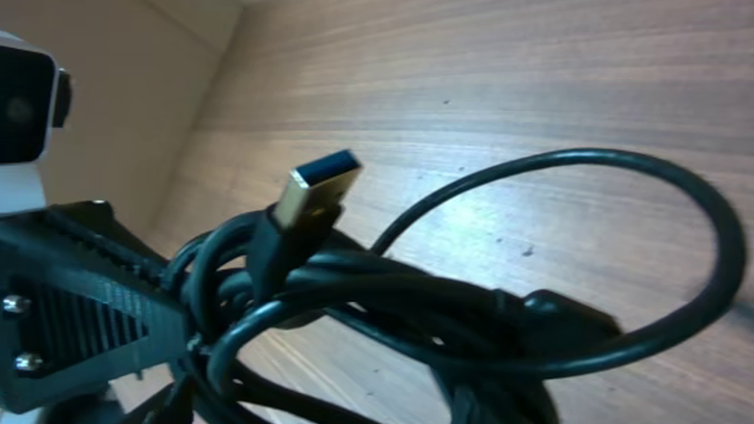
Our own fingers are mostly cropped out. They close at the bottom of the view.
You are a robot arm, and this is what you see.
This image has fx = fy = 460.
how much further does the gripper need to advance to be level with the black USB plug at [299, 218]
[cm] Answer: 1.2
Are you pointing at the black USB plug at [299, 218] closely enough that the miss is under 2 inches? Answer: yes
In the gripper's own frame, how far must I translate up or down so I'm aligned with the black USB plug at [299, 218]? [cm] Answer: up: 3.7
